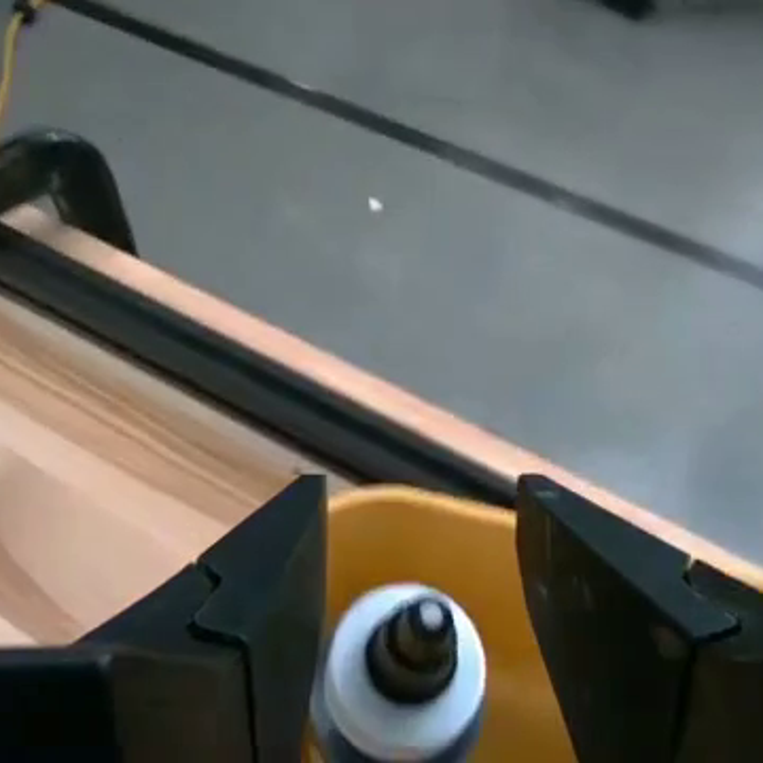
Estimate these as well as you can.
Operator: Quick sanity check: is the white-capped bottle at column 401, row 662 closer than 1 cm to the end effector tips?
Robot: No
